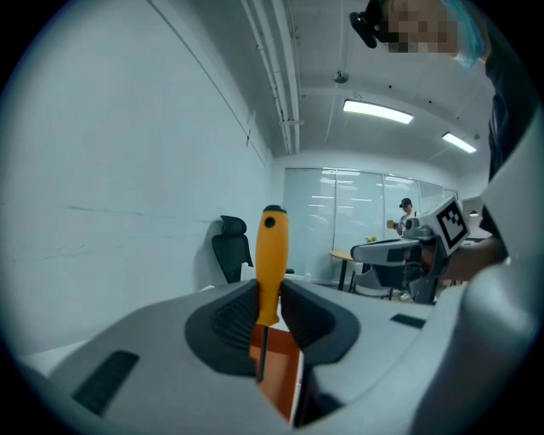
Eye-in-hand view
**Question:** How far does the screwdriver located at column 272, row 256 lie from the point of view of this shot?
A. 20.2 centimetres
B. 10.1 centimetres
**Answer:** B. 10.1 centimetres

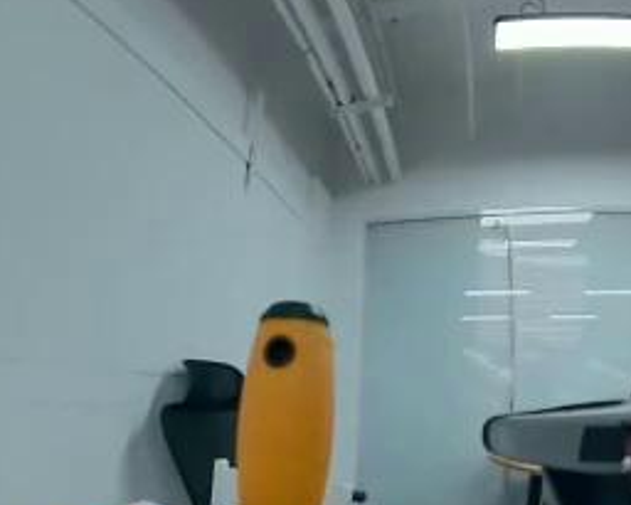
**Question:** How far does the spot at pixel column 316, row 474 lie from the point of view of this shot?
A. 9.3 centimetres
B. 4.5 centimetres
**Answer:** A. 9.3 centimetres

